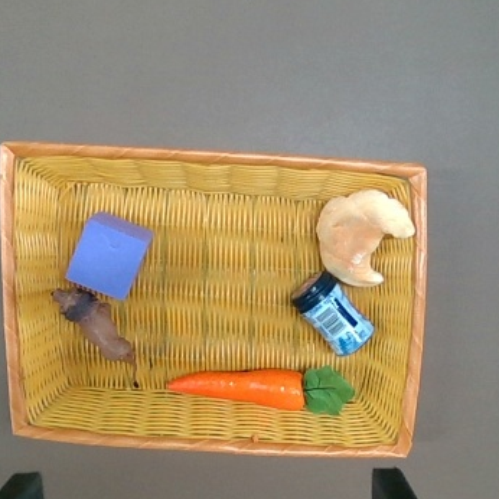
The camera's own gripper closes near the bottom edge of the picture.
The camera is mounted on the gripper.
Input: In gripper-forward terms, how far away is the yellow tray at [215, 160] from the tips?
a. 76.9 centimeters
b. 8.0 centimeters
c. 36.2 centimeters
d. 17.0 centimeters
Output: c.
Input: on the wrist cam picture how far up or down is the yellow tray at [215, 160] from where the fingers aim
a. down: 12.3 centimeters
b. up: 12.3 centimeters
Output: b.
